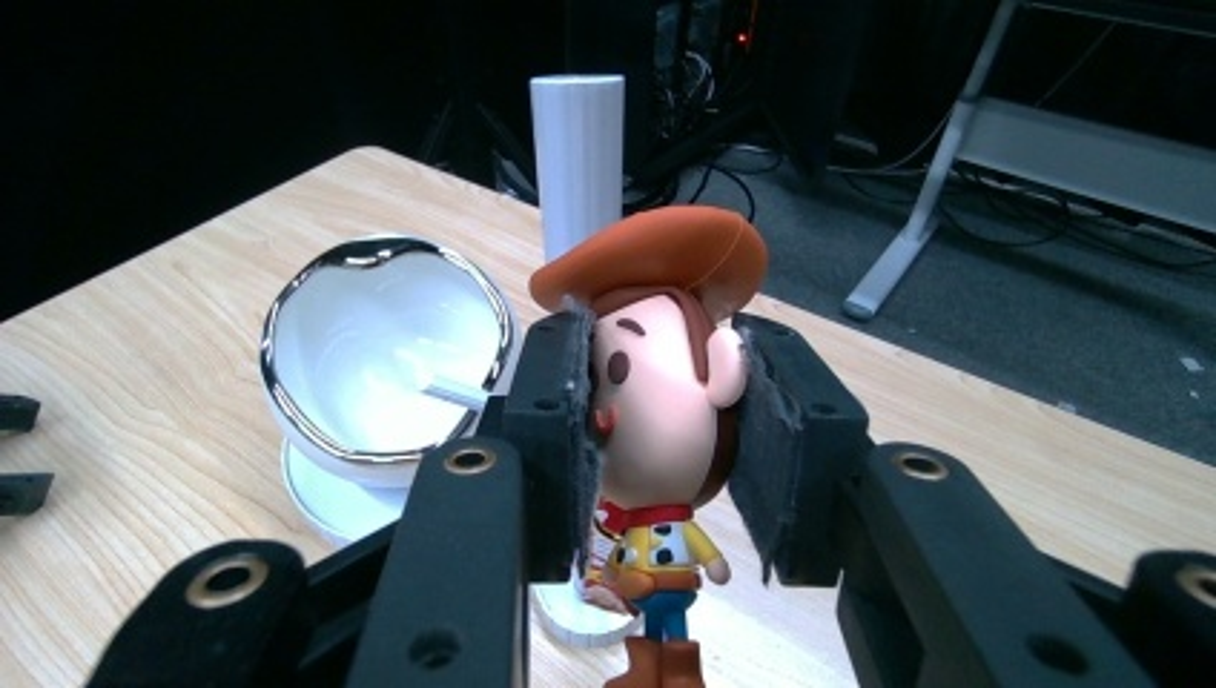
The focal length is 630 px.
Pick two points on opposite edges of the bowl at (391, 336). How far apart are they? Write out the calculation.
True size ≈ 12.6 cm
Edges: (292, 444), (473, 263)
Size in the image = √((473 − 292)² + (444 − 263)²) = 256 px
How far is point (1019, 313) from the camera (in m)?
1.423
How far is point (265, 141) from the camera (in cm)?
109.4
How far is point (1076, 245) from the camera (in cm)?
161.0
